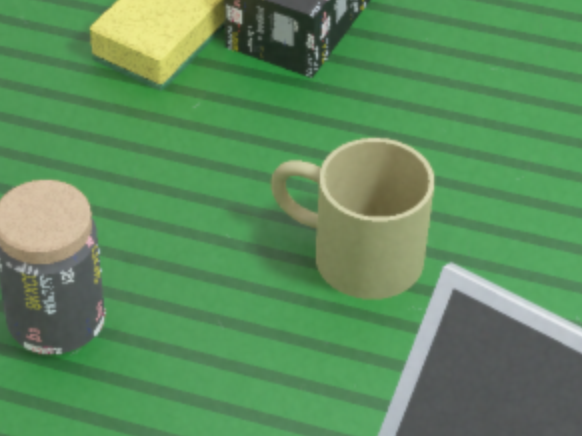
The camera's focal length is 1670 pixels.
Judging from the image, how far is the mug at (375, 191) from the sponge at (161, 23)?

around 224 mm

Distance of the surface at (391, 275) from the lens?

around 1090 mm

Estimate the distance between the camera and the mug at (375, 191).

around 1131 mm

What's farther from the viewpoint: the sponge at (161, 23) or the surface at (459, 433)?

the sponge at (161, 23)

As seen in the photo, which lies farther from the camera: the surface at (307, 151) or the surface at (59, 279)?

the surface at (307, 151)

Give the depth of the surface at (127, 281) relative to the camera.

around 1112 mm

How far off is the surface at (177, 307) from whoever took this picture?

around 1098 mm

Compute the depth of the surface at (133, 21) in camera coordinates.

around 1238 mm

